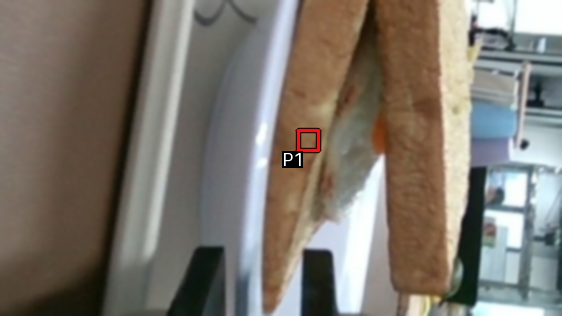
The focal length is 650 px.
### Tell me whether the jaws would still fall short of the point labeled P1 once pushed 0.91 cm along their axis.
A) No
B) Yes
B

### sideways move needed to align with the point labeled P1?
1.1 cm to the right

